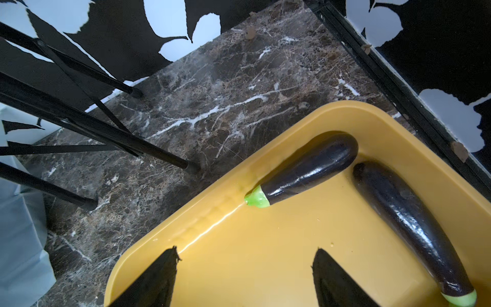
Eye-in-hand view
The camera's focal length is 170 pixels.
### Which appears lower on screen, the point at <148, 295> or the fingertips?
the point at <148, 295>

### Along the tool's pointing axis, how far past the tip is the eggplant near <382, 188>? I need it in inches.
3.7 in

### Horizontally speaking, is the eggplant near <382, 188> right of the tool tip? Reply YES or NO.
YES

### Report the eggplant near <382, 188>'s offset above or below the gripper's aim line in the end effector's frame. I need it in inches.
down 1.0 in

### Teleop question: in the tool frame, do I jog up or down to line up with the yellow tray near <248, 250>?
down

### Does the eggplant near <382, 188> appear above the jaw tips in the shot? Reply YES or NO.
YES

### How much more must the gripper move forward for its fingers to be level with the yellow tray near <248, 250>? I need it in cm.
9.4 cm

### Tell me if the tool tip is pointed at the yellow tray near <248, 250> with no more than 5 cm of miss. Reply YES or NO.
NO

